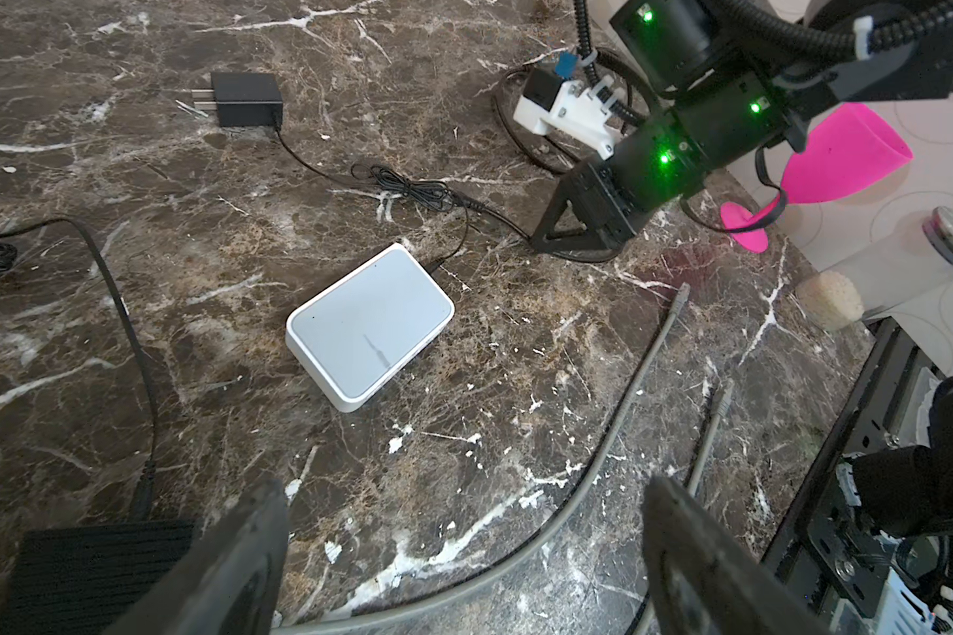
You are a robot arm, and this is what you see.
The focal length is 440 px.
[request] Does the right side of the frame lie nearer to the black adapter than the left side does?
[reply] no
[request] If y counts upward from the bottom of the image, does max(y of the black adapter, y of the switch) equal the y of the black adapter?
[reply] yes
